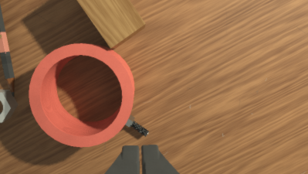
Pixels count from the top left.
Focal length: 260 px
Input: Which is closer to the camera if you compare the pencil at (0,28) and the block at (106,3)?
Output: The block.
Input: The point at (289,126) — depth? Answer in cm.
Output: 30.3 centimeters.
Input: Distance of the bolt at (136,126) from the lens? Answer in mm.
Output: 284 millimeters.
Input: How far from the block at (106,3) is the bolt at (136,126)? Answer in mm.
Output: 133 millimeters.
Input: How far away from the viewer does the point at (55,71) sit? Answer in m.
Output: 0.258 meters.
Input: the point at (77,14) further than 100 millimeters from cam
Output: Yep.
